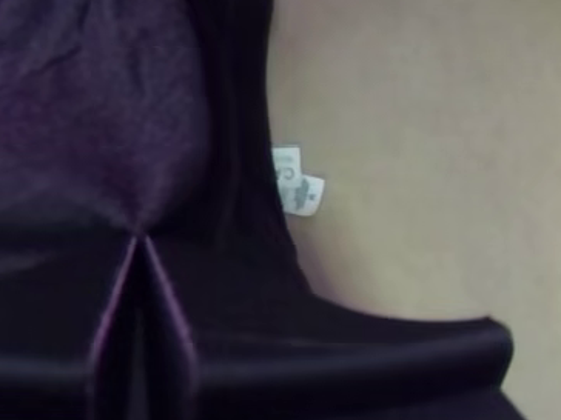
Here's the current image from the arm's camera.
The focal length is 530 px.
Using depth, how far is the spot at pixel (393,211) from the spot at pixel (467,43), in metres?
about 0.075 m
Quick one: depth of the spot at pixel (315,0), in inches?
about 7.9 in
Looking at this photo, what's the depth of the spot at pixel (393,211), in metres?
about 0.217 m
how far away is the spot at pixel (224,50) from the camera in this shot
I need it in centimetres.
about 19.3 cm
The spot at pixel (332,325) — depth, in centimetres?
about 5.7 cm
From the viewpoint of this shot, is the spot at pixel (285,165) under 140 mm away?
no
